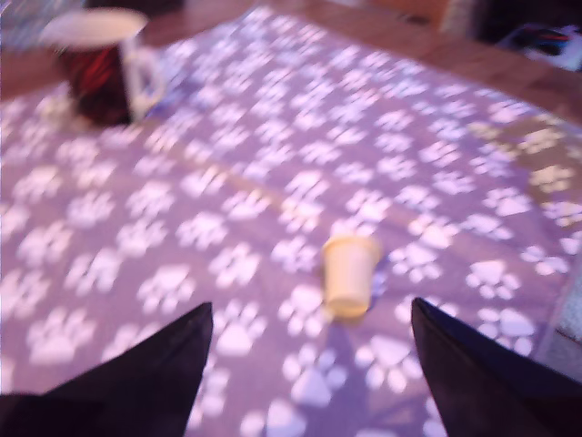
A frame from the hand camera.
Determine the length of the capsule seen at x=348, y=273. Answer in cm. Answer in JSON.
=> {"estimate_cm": 4.9}
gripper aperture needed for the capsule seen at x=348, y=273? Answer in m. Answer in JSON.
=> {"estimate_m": 0.028}
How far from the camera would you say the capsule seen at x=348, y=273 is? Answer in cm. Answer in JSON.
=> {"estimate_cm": 24.3}
